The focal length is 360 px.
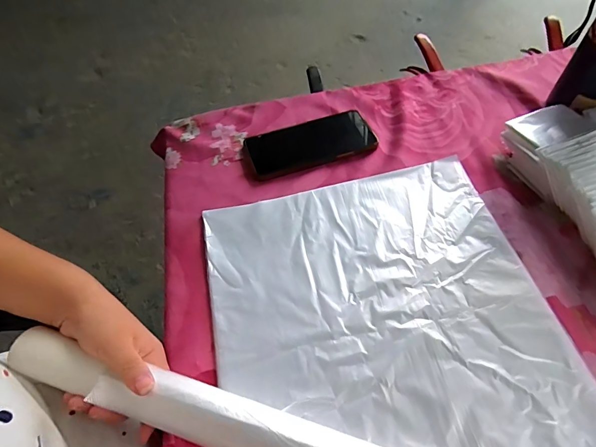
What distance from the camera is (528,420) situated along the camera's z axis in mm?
286

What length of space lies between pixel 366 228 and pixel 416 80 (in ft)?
0.89

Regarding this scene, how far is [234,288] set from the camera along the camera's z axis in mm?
370

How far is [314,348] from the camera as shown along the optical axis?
33.0 centimetres

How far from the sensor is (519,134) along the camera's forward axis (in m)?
0.42

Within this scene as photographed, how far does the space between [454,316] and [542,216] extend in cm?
16.0

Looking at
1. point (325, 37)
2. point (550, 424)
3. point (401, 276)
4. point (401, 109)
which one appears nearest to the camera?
point (550, 424)

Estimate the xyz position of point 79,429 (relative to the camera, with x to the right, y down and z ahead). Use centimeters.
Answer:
(-18.0, 17.0, 30.2)

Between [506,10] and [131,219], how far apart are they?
67.00 inches

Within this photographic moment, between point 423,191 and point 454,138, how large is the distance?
0.337 ft

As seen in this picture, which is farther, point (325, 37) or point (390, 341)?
point (325, 37)

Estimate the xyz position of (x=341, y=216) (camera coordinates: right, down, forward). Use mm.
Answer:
(48, -8, 407)

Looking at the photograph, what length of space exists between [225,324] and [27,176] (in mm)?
1255

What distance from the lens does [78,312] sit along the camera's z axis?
29.6 cm

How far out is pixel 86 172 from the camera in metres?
1.19

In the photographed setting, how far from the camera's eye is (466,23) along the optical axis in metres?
1.59

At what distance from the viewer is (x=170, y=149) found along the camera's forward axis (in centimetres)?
49.3

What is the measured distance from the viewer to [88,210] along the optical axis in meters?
1.20

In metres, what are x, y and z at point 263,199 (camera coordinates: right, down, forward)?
(-0.040, -0.028, 0.427)

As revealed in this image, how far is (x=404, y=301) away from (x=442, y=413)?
96 millimetres

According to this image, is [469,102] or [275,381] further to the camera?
[469,102]

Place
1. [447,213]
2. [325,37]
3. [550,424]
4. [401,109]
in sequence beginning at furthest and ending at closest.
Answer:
[325,37] → [401,109] → [447,213] → [550,424]

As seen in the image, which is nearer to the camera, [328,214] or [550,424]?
[550,424]
